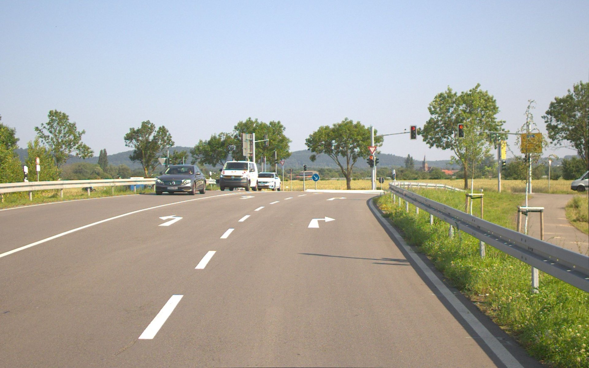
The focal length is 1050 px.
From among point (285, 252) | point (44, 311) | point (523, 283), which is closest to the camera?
point (44, 311)

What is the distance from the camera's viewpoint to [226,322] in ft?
33.0

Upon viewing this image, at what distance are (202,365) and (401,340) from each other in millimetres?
2058

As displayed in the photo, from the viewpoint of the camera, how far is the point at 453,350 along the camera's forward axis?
8.70 metres

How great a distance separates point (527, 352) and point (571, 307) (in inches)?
24.1

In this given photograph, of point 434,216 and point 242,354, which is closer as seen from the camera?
point 242,354

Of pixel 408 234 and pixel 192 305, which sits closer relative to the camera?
pixel 192 305

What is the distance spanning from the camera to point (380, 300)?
39.2 feet

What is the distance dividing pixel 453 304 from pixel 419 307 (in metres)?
0.48

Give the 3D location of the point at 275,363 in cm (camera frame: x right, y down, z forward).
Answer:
(-13, 139, 805)

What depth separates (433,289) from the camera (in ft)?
43.1

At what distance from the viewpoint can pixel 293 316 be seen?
10.6 meters

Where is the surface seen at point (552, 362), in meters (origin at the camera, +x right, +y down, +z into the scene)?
(2.02, 1.41, 8.18)

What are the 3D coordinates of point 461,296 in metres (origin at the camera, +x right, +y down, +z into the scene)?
(1.99, 1.36, 12.34)

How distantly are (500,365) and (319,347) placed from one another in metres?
1.54

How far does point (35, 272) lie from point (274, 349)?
6433mm

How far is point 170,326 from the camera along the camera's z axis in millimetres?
9822

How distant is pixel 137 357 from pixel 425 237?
483 inches

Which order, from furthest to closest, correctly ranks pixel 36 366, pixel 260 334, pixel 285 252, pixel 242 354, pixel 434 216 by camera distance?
pixel 434 216 → pixel 285 252 → pixel 260 334 → pixel 242 354 → pixel 36 366

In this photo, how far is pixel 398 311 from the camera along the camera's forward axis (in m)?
11.0

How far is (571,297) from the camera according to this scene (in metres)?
10.4

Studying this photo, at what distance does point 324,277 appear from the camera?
14.2 metres

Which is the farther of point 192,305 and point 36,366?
point 192,305
